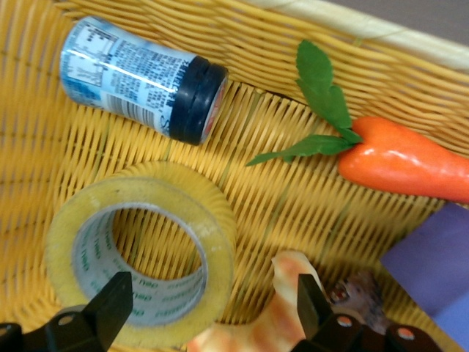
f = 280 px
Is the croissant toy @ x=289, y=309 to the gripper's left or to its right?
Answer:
right
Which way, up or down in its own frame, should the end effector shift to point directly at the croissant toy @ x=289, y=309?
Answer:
down
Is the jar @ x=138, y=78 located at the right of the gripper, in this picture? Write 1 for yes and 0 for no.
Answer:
0
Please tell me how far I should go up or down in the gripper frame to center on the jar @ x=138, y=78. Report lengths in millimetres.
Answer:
up 111 millimetres
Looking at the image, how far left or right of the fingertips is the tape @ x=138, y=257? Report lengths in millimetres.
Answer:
left 65 millimetres
